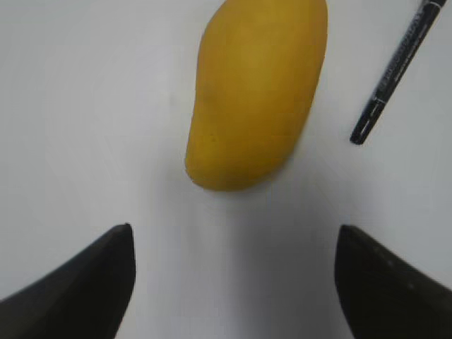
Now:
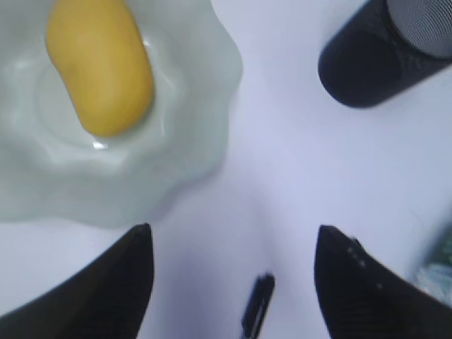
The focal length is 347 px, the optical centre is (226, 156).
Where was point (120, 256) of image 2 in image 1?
on the gripper
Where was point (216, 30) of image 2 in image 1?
out of view
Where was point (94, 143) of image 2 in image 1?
out of view
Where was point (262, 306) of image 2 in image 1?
out of view
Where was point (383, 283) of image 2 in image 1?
on the gripper
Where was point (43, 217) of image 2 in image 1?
out of view
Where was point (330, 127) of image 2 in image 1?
out of view
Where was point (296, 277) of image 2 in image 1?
out of view
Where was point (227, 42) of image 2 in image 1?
out of view
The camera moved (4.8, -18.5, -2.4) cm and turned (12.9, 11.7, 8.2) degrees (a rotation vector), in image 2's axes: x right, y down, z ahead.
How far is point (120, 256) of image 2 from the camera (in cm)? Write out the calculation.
Match in image 1: it moves with the camera, so can't triangulate
Depth by eye ≈ 9.4 cm
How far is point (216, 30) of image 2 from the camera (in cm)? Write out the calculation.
Match in image 1: out of view, so can't triangulate
Depth by eye ≈ 24.9 cm
